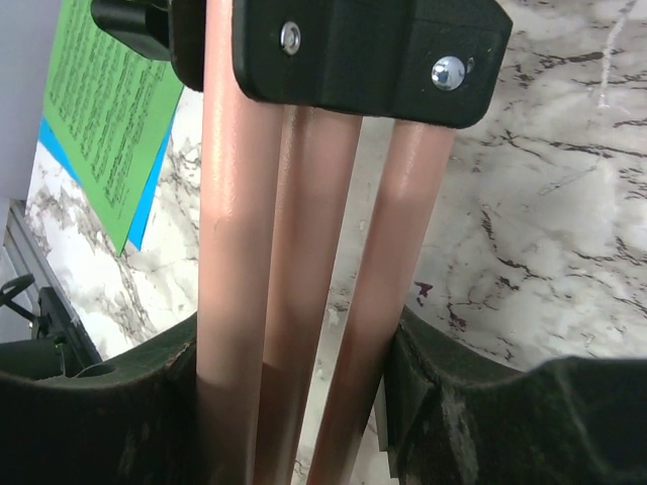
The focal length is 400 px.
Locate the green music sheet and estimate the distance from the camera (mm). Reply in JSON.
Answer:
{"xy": [106, 101], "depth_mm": 344}

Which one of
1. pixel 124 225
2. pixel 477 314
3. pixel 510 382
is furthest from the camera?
pixel 124 225

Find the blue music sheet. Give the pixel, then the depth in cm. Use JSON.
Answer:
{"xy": [152, 187], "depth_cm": 28.8}

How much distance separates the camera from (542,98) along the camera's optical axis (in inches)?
4.99

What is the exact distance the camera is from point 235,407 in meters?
0.068

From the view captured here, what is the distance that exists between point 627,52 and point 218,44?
11.8cm

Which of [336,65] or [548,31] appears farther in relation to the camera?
[548,31]

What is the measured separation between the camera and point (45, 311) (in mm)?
411

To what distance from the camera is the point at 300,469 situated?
0.190 meters

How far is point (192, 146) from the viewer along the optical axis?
0.255 m

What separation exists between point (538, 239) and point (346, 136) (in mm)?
79

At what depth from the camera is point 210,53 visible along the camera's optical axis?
0.065m

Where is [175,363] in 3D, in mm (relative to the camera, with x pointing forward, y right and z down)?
(79, -30, 24)

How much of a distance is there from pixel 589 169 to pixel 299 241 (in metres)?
0.093

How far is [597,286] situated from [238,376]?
107mm

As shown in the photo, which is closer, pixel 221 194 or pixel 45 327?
pixel 221 194

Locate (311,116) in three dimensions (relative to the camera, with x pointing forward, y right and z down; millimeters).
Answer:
(81, -3, -26)

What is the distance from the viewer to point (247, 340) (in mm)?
79

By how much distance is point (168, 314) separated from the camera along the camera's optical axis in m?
0.270
